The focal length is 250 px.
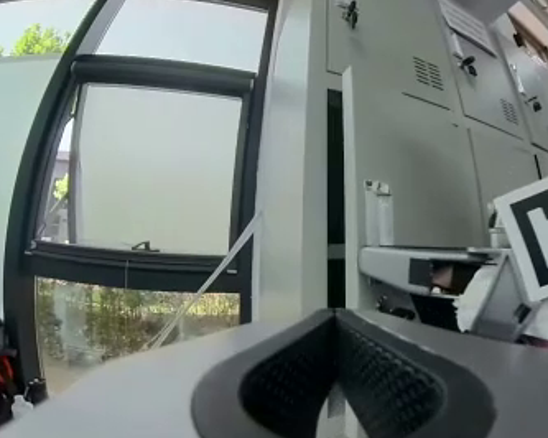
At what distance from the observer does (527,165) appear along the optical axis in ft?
1.234

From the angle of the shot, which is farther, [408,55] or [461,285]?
[408,55]

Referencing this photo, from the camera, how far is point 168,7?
1.141 meters

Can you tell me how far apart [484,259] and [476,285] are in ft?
0.066

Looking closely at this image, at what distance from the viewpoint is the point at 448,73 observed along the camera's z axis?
362 mm

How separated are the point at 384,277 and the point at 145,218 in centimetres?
107.4

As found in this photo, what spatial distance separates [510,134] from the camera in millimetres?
379

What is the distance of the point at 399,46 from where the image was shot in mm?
346

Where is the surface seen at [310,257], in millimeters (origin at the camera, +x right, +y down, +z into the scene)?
(38, 43, 270)

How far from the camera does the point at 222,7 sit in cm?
119.4

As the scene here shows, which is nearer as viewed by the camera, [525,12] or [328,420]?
[328,420]

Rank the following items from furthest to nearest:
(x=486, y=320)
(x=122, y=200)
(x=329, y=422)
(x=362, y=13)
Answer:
(x=122, y=200), (x=362, y=13), (x=329, y=422), (x=486, y=320)

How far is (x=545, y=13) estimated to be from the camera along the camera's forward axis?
176.4cm

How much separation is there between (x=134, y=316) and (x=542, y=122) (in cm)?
163.2

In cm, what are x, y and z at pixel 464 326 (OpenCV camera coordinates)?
(12.3, 7.8, 13.0)

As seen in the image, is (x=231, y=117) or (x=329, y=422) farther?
(x=231, y=117)

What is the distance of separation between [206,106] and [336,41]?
3.066ft

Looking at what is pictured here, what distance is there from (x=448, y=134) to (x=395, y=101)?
116 millimetres

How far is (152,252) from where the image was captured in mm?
964

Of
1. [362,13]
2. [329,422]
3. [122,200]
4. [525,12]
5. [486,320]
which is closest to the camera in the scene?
[486,320]

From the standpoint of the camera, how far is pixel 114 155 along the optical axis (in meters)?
1.047

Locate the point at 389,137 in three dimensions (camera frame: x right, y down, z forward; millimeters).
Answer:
(155, -112, 302)

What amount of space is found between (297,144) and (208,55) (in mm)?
1163
